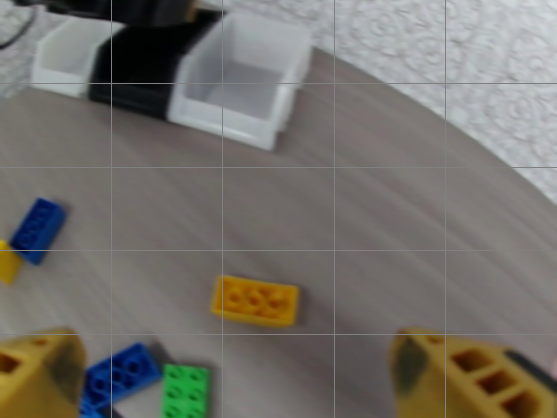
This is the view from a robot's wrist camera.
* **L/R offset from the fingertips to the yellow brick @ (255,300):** right by 1.0 cm
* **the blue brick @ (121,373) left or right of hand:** left
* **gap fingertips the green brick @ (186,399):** 17.3 cm
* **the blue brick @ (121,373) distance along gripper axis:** 7.6 cm
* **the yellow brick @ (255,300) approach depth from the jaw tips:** 13.9 cm
